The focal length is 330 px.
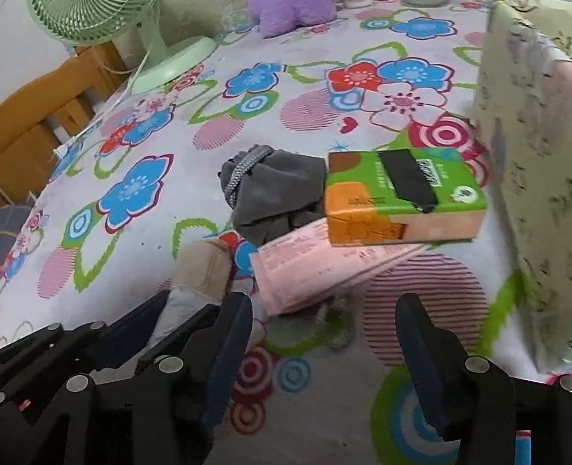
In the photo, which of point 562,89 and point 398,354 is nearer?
point 562,89

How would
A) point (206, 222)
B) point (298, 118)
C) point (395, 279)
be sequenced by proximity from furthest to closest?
point (298, 118) > point (206, 222) > point (395, 279)

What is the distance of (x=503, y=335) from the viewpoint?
11.3 cm

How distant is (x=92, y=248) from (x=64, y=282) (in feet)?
0.127

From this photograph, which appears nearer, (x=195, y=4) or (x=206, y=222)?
(x=206, y=222)

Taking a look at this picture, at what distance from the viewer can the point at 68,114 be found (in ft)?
2.056

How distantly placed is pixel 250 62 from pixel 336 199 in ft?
1.064

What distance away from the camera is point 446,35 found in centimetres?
29.5

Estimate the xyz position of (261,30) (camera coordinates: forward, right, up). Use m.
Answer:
(0.430, -0.044, 0.300)

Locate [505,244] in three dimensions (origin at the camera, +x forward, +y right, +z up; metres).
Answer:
(0.138, 0.107, -0.007)

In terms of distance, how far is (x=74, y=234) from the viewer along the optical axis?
0.266 m

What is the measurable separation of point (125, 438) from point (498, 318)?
145 mm

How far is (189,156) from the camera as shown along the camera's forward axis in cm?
27.4

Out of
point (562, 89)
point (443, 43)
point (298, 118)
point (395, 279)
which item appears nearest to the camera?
point (562, 89)

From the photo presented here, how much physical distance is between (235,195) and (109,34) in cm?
39.0

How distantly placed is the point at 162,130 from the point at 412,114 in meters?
0.257

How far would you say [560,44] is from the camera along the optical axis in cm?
10.6

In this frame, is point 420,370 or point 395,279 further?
point 395,279

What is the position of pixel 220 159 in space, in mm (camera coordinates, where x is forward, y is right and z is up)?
(255, -53, 57)

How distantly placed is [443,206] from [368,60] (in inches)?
9.23

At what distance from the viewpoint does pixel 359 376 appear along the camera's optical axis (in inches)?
4.99

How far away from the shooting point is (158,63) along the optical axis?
46.5 cm

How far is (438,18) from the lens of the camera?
1.107ft
